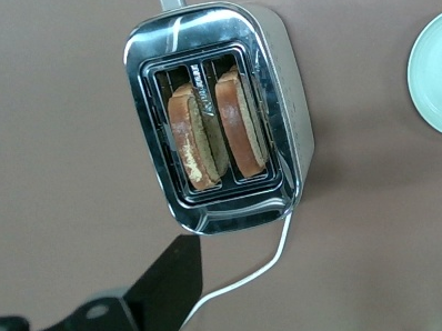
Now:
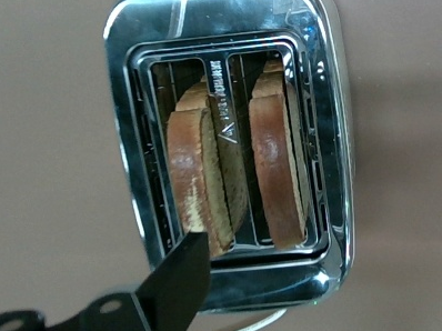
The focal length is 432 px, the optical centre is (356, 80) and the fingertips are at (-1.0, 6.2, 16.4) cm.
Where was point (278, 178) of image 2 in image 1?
[237, 130]
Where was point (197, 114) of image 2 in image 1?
[185, 97]
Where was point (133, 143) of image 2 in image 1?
[149, 124]
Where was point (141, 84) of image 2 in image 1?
[150, 86]
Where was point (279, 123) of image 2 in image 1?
[233, 95]
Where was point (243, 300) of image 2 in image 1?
[232, 221]
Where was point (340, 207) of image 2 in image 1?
[285, 150]
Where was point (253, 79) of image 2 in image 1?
[221, 74]
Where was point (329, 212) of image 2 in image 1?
[279, 155]
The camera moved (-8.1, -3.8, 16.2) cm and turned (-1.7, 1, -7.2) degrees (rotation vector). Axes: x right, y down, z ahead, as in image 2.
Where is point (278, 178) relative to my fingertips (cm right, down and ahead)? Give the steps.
Same point in image 1: (237, 130)
Lens distortion: small
With the camera's turn undone = (237, 130) rotated by (1.7, -1, 7.2) degrees = (225, 102)
Disparity in y = 102 - 178 = -76 px
Pixels from centre = 102 - 80 = 22 px
Depth = (focal length * move down - pixels from centre * move ahead) / disparity = (432 * (-3.8) - 22 * 16.2) / (-76) = (-1641.6 - 356.4) / (-76) = -1998 / (-76) = 26.3 cm
Right of the camera = (x - centre x) * depth / focal length = (278 - 356) * 26.3 / 432 = -4.7 cm
Down from the camera = (y - centre y) * depth / focal length = (178 - 80) * 26.3 / 432 = 6.0 cm
From the fingertips = (right, down, depth) - fingertips = (-4.7, 6.0, 26.3) - (-1.0, 6.2, 16.4) = (-3.7, -0.2, 9.9) cm
Between the fingers? no
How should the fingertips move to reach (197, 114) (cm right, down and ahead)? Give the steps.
Same point in image 1: (185, 97)
Lens distortion: small
With the camera's turn undone = (185, 97) rotated by (1.7, -1, 7.2) degrees = (176, 62)
Disparity in y = 62 - 114 = -52 px
Pixels from centre = 62 - 80 = -18 px
Depth = (focal length * move down - pixels from centre * move ahead) / disparity = (432 * (-3.8) - (-18) * 16.2) / (-52) = (-1641.6 - (-291.6)) / (-52) = -1350 / (-52) = 26.0 cm
Right of the camera = (x - centre x) * depth / focal length = (197 - 356) * 26.0 / 432 = -9.6 cm
Down from the camera = (y - centre y) * depth / focal length = (114 - 80) * 26.0 / 432 = 2.0 cm
From the fingertips = (right, down, depth) - fingertips = (-9.6, 2.0, 26.0) - (-1.0, 6.2, 16.4) = (-8.6, -4.2, 9.6) cm
Between the fingers? no
